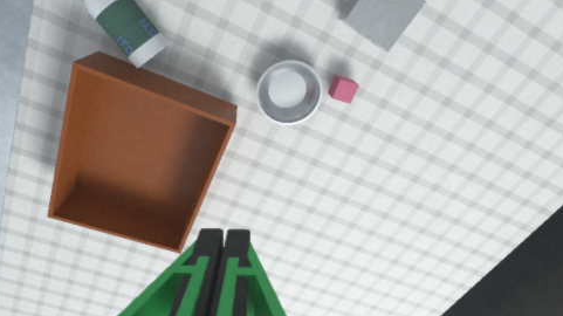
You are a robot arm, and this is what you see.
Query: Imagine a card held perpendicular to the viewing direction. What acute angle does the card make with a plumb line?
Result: 61°.
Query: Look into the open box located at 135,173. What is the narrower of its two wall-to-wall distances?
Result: 7 inches.
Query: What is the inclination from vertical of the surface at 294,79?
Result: 88°.
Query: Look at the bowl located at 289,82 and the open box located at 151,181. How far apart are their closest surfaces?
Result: 1 inch.
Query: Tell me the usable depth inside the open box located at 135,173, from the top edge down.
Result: 2 inches.
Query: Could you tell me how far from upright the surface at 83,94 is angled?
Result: 0°.
